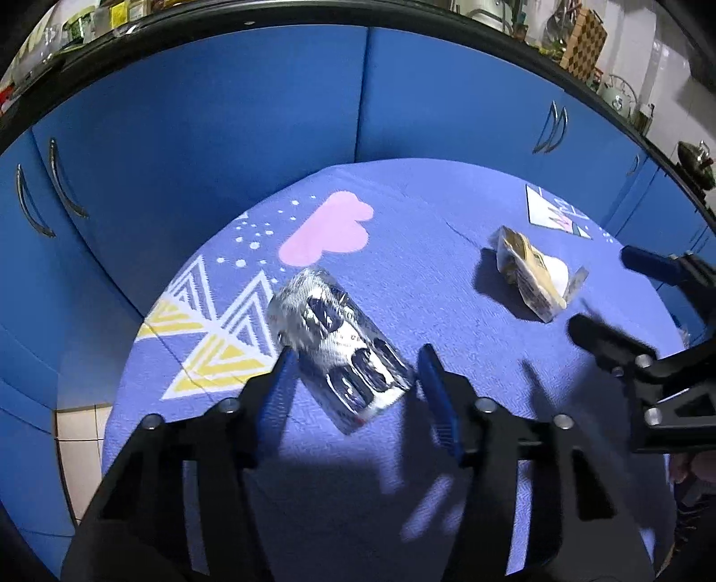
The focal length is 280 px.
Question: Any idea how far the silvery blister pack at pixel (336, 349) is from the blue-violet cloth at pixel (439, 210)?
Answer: 15.9 cm

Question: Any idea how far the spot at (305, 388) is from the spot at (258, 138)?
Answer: 24.5 cm

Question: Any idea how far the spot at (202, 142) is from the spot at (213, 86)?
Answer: 6.0 cm

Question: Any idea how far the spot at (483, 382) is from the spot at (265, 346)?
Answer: 11.8 cm

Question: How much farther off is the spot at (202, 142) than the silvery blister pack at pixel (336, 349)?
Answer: 10.2 cm

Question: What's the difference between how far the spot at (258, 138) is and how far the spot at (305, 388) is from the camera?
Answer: 11.8 cm

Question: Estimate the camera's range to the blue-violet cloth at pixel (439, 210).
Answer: 21.8 cm

